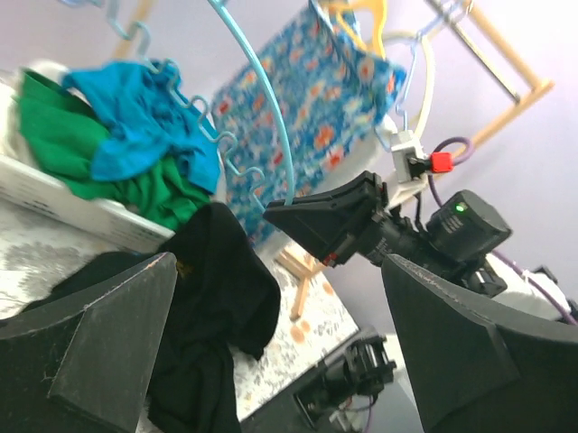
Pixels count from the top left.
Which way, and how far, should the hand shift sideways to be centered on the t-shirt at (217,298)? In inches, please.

From here, 3.2 inches to the left.

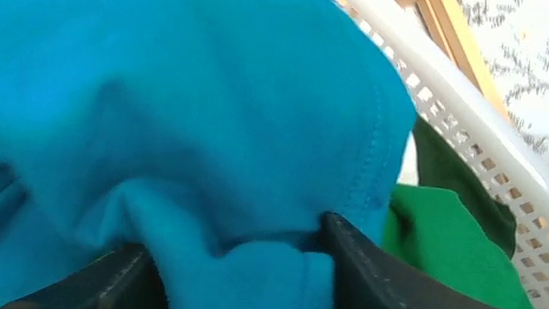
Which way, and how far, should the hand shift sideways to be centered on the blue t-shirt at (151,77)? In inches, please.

From here, 0.9 inches to the left.

